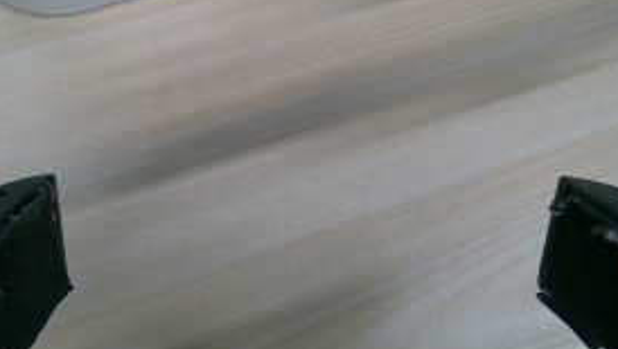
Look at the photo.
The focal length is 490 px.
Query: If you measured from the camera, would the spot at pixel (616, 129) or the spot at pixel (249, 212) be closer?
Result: spot at pixel (249, 212)
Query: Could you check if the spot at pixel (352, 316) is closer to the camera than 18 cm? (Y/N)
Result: Y
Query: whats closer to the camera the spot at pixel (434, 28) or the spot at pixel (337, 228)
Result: spot at pixel (337, 228)
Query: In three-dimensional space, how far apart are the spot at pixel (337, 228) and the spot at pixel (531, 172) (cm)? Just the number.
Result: 6.3
